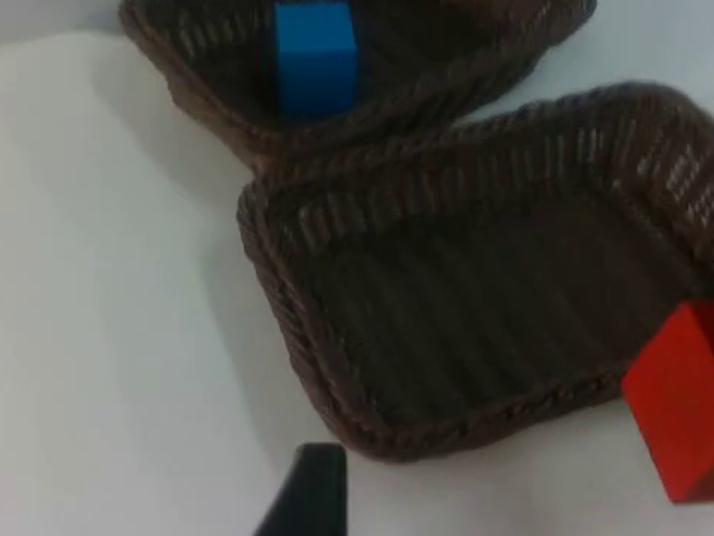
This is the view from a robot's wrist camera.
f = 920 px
### Camera distance of the blue cube near (x=315, y=57)? Reply in plain English.
584 mm or so.

### Tell me the distance between the blue cube near (x=315, y=57) and the point at (x=428, y=122). Reply in plain English.
Straight line: 85 mm.

### Work out how far the point at (x=621, y=512) is from the camera's viewpoint. Reply in plain English.
It's roughly 465 mm from the lens.

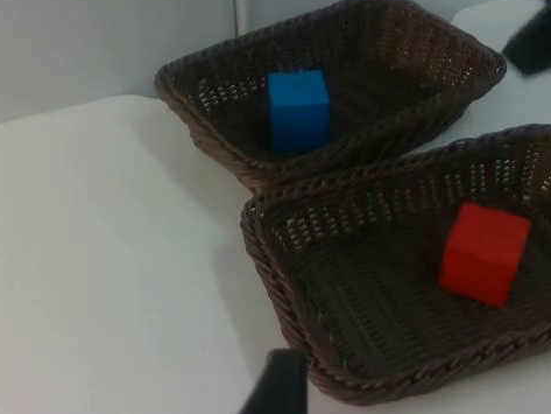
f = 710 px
### Camera distance of the blue cube near (x=298, y=110)? Reply in plain English.
616 mm or so.

### Tell me the distance between the red cube near (x=485, y=253) and the blue cube near (x=298, y=110). Reply in plain English.
Straight line: 209 mm.

### Work out how far the red cube near (x=485, y=253) is from the camera's viewpoint. Reply in plain English.
It's roughly 496 mm from the lens.

